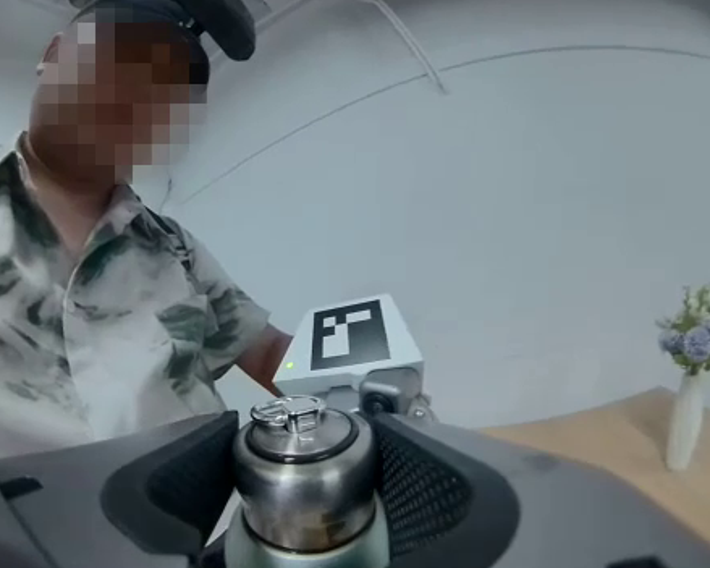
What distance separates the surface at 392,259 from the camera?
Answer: The range from the camera to the surface at 392,259 is 96.3 centimetres.
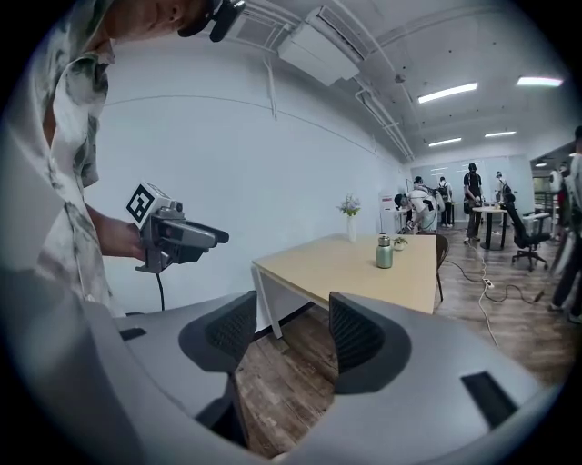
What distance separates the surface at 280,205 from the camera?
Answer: The range from the camera to the surface at 280,205 is 124.3 centimetres.
